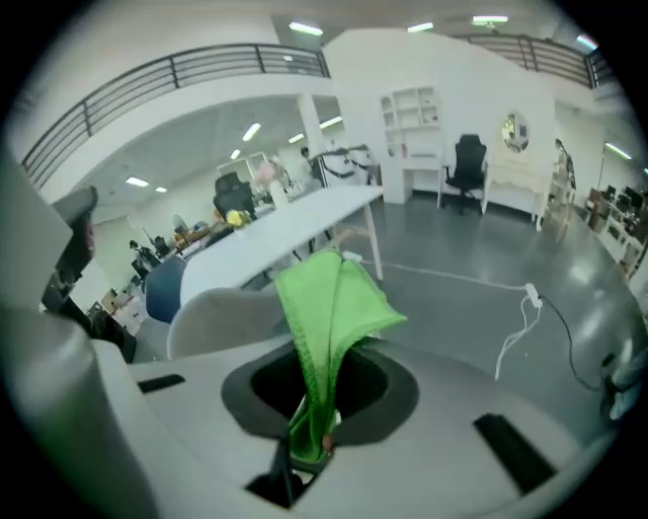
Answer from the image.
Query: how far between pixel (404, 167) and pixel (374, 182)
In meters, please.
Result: My estimate is 0.664 m.
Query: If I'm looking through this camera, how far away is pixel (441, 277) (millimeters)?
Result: It's about 1047 mm away.
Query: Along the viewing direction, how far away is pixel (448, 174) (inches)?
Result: It's about 70.0 in away.
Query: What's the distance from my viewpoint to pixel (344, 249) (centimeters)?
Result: Close to 174.7 cm.
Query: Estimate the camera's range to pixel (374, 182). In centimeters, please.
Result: Close to 260.6 cm.
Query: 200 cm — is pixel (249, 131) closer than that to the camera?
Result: No
